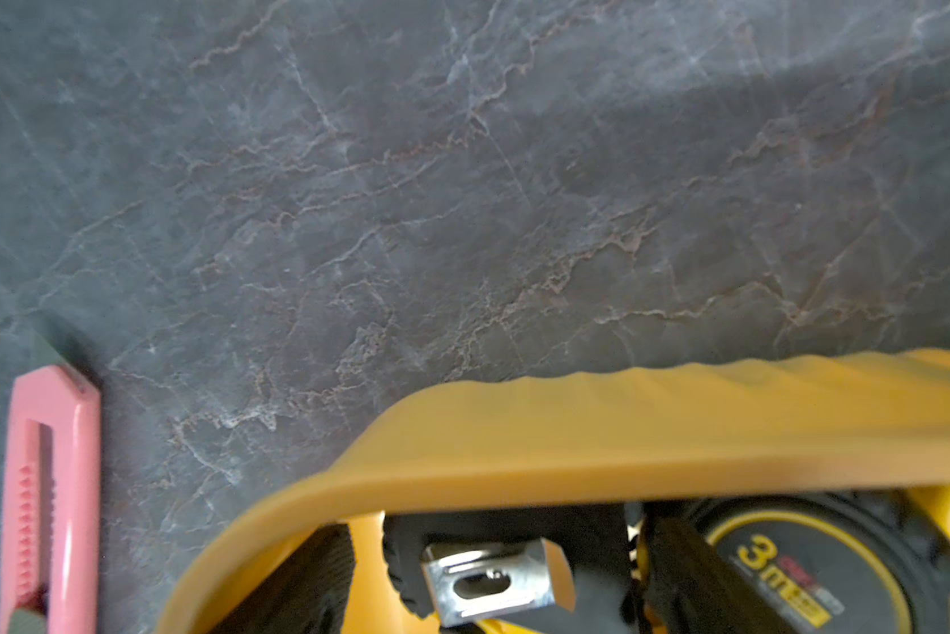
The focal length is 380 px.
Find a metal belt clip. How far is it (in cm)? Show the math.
Position in the image: (485, 579)
Opposite edges: (429, 586), (570, 569)
Apparent size = sqrt((570 - 429)^2 + (586 - 569)^2) = 142 px
True size: about 3.2 cm
Depth = focal length * true size / apparent size = 380 * 3.2 / 142 = 8.6 cm
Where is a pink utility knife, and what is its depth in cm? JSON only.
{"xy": [50, 485], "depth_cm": 12.0}
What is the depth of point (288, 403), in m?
0.121
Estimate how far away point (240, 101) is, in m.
0.102
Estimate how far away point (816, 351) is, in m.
0.112
